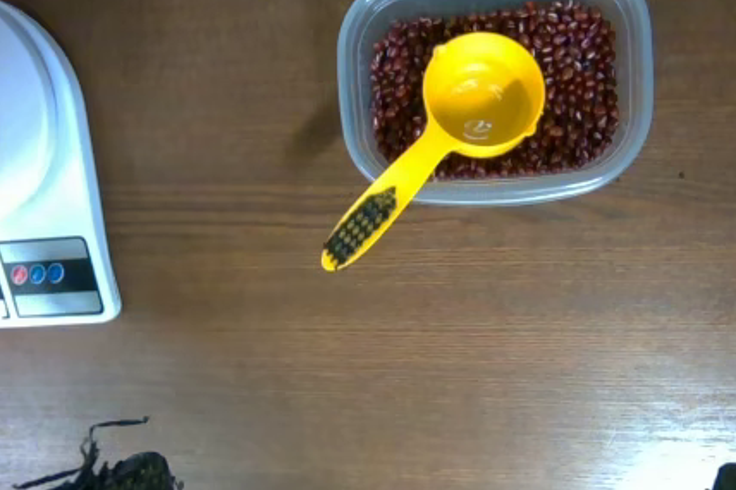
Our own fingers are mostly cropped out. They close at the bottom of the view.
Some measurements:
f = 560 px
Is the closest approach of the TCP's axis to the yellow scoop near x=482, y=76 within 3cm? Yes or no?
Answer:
no
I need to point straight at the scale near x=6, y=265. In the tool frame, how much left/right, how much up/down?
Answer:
left by 31.0cm, down by 7.9cm
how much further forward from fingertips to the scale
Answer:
28.3cm
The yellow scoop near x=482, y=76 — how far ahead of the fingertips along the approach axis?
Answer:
25.1cm
